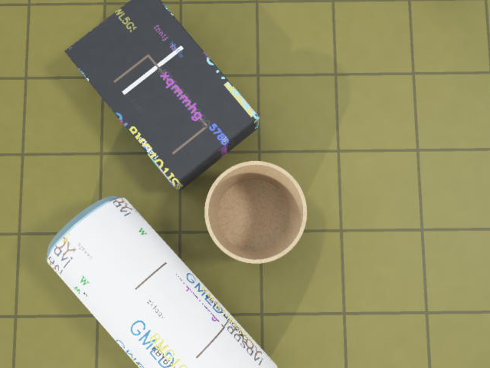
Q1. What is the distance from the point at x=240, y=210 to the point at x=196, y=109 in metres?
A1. 0.066

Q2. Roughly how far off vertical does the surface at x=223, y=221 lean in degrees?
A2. 89

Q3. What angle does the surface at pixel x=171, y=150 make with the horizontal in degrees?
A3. 0

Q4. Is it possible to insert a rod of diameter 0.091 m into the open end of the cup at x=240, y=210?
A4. No.

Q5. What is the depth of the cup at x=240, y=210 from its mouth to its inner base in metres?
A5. 0.037

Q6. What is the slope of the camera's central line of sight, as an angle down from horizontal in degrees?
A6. 83

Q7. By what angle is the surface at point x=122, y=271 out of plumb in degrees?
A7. 79

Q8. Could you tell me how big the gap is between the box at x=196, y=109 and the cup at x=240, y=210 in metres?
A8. 0.014

